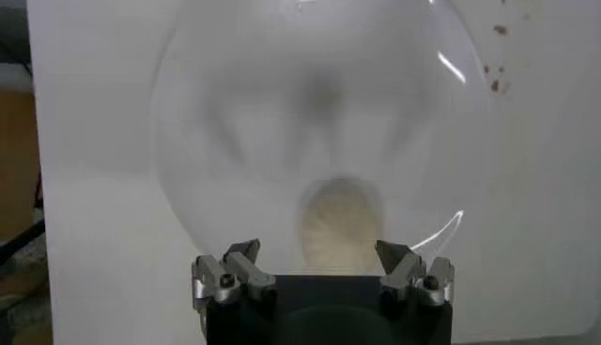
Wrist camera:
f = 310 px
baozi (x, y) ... (341,224)
